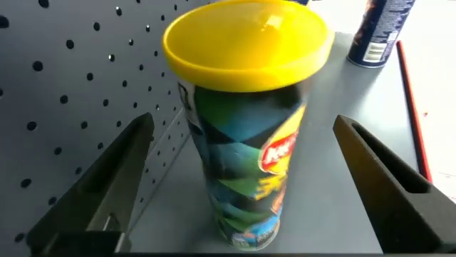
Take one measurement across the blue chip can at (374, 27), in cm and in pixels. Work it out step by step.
Real span ≈ 6.1 cm
Endpoints: (362, 21), (397, 38)
Span in the image = √((397 - 362)² + (38 - 21)²) = 39 px
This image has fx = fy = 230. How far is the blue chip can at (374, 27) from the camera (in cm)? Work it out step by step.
Depth = focal length × real span / span in the image = 230 × 6.1 / 39 = 36.0 cm
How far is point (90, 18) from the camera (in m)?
0.15
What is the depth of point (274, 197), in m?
0.16
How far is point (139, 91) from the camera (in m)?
0.21
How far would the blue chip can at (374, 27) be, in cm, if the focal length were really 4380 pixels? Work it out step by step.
Depth = focal length × real span / span in the image = 4380 × 6.1 / 39 = 685.1 cm
